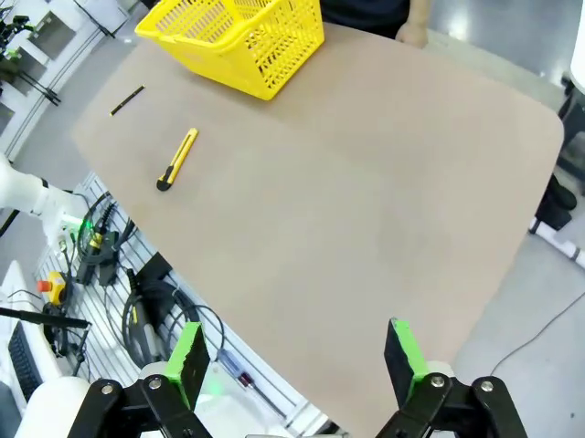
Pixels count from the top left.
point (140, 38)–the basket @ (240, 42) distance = 294 cm
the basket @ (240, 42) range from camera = 43 cm
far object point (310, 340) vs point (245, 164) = point (245, 164)
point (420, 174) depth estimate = 46 cm
